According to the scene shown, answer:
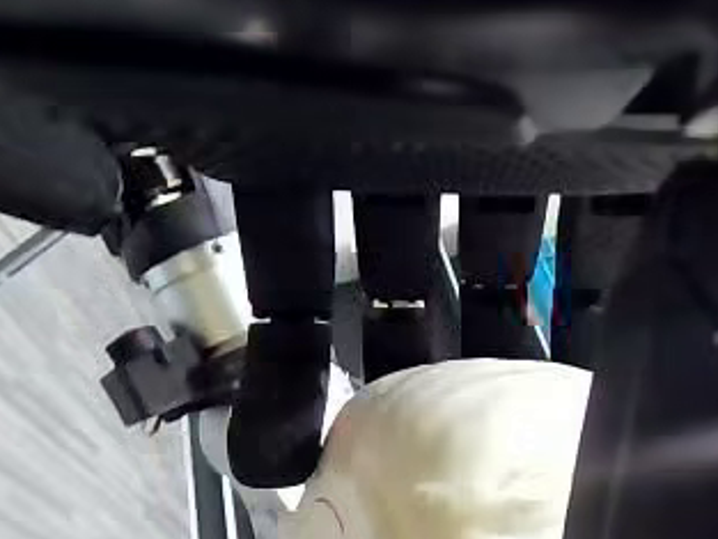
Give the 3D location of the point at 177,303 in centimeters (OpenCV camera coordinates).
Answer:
(-8.9, 1.8, 35.6)

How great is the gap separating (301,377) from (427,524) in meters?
0.056

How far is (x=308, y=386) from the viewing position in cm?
14.1

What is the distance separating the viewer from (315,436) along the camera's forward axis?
0.436ft

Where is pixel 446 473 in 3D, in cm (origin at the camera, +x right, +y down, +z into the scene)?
(1.2, 2.9, 9.4)

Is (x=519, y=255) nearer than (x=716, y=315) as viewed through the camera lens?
No

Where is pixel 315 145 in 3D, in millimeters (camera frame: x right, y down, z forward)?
(-4, -12, 69)

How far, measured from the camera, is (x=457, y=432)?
97 mm

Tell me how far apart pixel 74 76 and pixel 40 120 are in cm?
24.8

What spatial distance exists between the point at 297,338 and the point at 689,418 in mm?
106

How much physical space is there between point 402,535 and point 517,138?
5.9 centimetres

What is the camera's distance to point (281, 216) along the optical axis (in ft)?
0.443

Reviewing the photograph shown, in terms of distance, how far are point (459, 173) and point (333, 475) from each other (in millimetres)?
57

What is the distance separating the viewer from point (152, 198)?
342 millimetres

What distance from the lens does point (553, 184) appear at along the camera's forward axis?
0.250 feet

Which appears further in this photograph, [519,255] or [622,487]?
[519,255]

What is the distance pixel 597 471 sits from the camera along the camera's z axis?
0.190ft

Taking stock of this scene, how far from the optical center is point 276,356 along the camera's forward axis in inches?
5.68

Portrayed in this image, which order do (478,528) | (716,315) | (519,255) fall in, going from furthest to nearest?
(519,255), (478,528), (716,315)

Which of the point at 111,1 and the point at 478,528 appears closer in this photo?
the point at 111,1

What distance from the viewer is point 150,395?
0.363 metres

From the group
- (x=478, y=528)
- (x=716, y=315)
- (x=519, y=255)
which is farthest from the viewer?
(x=519, y=255)
